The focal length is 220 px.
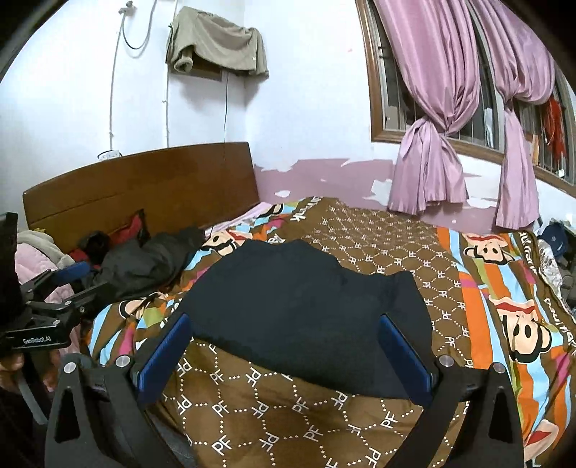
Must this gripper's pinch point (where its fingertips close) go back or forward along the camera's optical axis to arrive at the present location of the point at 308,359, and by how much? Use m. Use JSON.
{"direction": "forward", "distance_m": 0.188}

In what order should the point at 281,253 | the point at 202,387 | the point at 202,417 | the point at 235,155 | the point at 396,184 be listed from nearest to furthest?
1. the point at 202,417
2. the point at 202,387
3. the point at 281,253
4. the point at 396,184
5. the point at 235,155

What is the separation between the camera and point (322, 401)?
12.59 inches

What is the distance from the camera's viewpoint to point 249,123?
146.9 cm

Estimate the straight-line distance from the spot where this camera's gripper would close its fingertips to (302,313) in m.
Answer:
0.245

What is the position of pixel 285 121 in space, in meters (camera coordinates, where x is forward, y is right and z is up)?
(1.354, 0.008, 0.898)

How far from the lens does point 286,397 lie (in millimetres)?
334

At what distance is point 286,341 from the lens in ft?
1.099

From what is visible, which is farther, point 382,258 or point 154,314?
point 382,258

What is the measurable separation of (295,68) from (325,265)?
1.449m

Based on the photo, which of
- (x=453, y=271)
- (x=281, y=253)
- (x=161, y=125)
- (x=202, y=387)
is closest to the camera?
(x=202, y=387)

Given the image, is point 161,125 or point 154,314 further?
point 161,125

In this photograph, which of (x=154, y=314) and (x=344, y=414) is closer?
(x=344, y=414)

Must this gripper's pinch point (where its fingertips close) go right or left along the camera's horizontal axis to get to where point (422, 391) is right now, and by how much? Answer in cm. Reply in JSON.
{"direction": "right", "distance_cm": 5.0}

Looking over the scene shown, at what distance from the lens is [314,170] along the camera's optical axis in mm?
1422

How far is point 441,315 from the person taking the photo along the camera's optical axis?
43.5 cm

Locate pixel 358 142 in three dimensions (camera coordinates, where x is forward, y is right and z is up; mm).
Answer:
(1203, 463, 674)

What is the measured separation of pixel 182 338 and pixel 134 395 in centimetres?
4.9

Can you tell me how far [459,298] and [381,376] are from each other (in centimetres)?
38.5

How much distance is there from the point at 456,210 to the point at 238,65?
1655mm

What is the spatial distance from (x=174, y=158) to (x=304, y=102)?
0.907m

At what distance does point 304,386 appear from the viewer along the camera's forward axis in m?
0.342

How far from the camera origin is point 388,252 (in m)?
0.747

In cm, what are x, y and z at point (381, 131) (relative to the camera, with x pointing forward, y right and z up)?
(110.5, 58.6, 72.1)

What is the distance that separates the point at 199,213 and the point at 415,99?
1.417 meters

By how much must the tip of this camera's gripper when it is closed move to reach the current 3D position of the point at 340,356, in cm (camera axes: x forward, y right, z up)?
(18.4, 8.8, -13.2)

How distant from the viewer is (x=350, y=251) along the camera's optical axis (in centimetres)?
77.3
